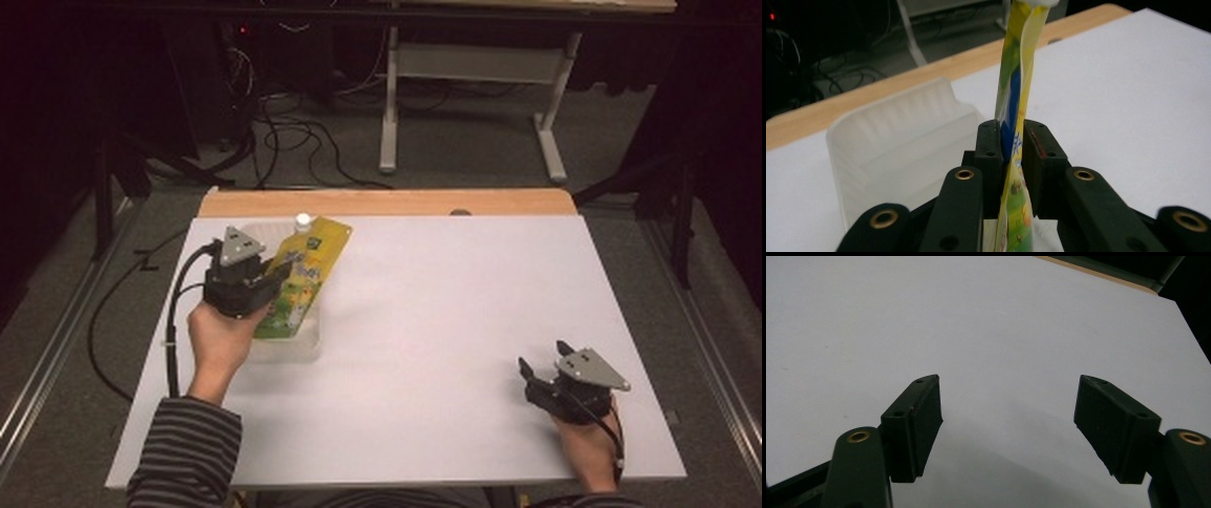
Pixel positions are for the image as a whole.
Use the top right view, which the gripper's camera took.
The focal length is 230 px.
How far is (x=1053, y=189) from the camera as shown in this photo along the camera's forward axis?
78 millimetres

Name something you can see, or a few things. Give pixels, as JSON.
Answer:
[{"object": "pouch", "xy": [1017, 83]}, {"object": "tray", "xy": [896, 142]}]
